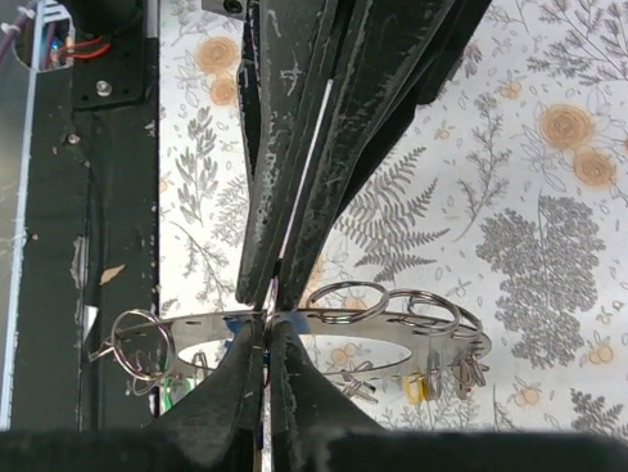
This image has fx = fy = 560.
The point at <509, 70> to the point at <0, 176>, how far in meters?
~0.456 meters
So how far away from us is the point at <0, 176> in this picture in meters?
~0.491 meters
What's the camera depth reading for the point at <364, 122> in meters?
~0.118 meters
